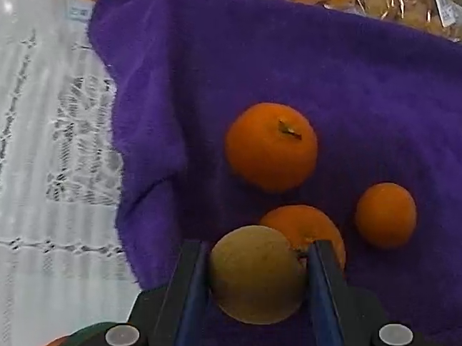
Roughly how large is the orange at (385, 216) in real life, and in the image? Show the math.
Real size ≈ 3.2 cm
Opposite edges: (385, 182), (385, 249)
Size in the image = 249 - 182 = 67 px
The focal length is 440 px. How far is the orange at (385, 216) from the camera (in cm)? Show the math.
Distance from the camera = focal length · real size / size in the image = 440 · 3.2 / 67 = 21.0 cm
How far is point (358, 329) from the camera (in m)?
0.08
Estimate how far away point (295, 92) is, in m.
0.26
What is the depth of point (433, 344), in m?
0.07
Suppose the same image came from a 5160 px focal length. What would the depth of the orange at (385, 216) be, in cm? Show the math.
Distance from the camera = focal length · real size / size in the image = 5160 · 3.2 / 67 = 246.4 cm
